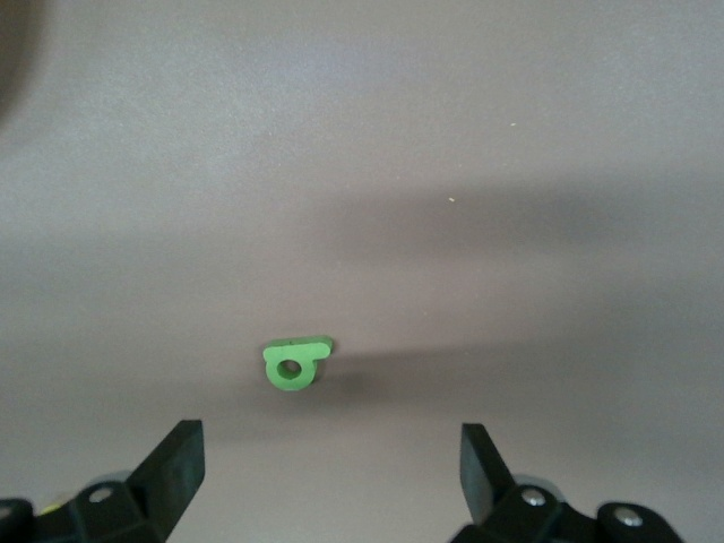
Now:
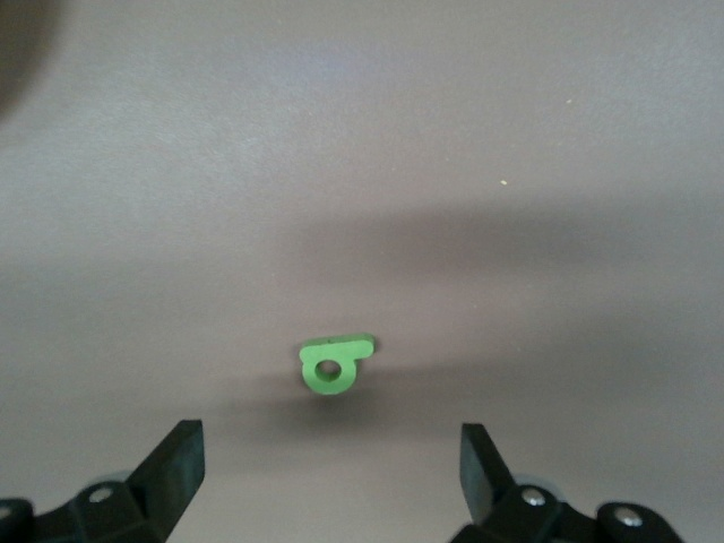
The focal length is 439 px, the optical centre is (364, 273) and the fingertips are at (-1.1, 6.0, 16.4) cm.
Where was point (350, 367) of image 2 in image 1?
[309, 366]
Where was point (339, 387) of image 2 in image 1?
[300, 384]
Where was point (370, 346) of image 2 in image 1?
[327, 349]
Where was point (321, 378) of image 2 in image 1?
[283, 375]
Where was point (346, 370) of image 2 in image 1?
[306, 369]
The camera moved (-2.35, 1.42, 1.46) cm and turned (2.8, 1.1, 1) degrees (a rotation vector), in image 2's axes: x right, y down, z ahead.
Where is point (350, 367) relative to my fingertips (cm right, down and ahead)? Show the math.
Same point in image 1: (309, 366)
Lens distortion: small
Without the rotation = (309, 366) rotated by (-2.8, -1.1, -1) degrees = (302, 390)
Parallax in x = 302 - 350 = -48 px
Pixels from centre = 302 - 364 = -62 px
Depth = (focal length · move right - pixels from centre · move ahead) / parallax = (439 · (-2.35) - (-62) · 1.46) / (-48) = (-1031.65 - (-90.52)) / (-48) = -941.13 / (-48) = 19.6 cm
Right of the camera = (x - centre x) · depth / focal length = (350 - 364) · 19.6 / 439 = -0.6 cm
Down from the camera = (y - centre y) · depth / focal length = (367 - 273) · 19.6 / 439 = 4.2 cm
From the fingertips = (right, down, depth) - fingertips = (-0.6, 4.2, 19.6) - (-1.1, 6.0, 16.4) = (0.5, -1.8, 3.2) cm
If I closed now, would that point be between the fingertips? no
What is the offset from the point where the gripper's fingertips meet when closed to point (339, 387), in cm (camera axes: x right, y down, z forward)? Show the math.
Same point in image 1: (300, 384)
Lens distortion: small
Without the rotation = (300, 384) rotated by (-2.8, -1.1, -1) degrees = (293, 409)
Parallax in x = 293 - 339 = -46 px
Pixels from centre = 293 - 364 = -71 px
Depth = (focal length · move right - pixels from centre · move ahead) / parallax = (439 · (-2.35) - (-71) · 1.46) / (-46) = (-1031.65 - (-103.66)) / (-46) = -927.99 / (-46) = 20.2 cm
Right of the camera = (x - centre x) · depth / focal length = (339 - 364) · 20.2 / 439 = -1.2 cm
Down from the camera = (y - centre y) · depth / focal length = (387 - 273) · 20.2 / 439 = 5.2 cm
From the fingertips = (right, down, depth) - fingertips = (-1.2, 5.2, 20.2) - (-1.1, 6.0, 16.4) = (-0.1, -0.8, 3.8) cm
If I closed now, would that point be between the fingertips? no
